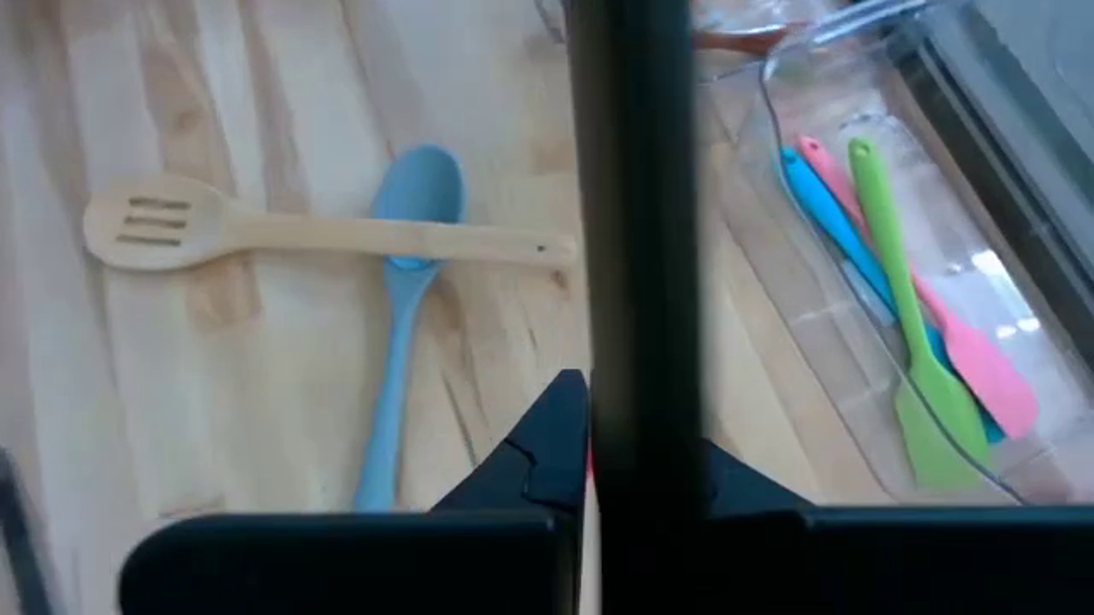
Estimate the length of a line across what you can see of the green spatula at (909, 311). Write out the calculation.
Real size ≈ 20.8 cm
Edge pixels: (862, 140), (959, 488)
Size in the image = √((959 - 862)² + (488 - 140)²) = 361 px
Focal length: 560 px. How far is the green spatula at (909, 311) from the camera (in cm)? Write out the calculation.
Depth = focal length · real size / size in the image = 560 · 20.8 / 361 = 32.3 cm
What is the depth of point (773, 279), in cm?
33.9
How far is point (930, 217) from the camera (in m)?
0.351
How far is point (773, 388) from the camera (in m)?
0.319
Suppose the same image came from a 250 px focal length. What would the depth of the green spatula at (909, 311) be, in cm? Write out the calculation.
Depth = focal length · real size / size in the image = 250 · 20.8 / 361 = 14.4 cm
